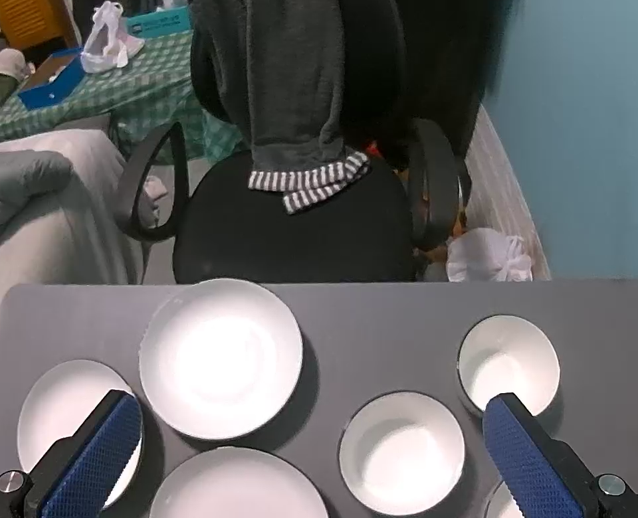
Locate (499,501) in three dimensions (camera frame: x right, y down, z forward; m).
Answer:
(0.167, 0.220, 0.296)

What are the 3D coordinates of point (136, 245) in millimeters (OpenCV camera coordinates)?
(-572, -48, 1184)

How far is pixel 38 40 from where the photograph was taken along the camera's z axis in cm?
153.4

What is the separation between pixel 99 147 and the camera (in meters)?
1.03

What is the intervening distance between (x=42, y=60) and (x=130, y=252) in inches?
59.46

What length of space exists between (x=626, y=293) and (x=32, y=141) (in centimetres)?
148.2

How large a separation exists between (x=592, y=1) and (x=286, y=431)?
0.83 metres

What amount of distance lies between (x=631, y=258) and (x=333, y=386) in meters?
0.55

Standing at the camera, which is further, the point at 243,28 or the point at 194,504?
the point at 243,28

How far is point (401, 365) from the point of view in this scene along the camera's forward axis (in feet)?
1.24

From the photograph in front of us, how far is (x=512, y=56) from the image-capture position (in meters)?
0.87

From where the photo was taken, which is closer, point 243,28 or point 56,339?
point 56,339

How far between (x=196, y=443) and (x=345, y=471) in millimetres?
144

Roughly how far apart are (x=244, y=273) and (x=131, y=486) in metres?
0.44

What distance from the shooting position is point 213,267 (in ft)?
2.34

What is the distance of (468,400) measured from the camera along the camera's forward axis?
342mm

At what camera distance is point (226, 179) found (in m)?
0.83

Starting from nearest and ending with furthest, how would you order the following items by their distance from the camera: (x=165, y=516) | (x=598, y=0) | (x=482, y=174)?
(x=165, y=516) → (x=598, y=0) → (x=482, y=174)

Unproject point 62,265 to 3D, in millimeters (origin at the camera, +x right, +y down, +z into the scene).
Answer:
(-620, 10, 843)

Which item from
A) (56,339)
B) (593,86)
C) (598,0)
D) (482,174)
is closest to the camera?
(56,339)

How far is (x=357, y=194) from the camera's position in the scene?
791 mm

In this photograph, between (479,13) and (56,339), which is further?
(479,13)

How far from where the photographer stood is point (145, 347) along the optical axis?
35.3cm
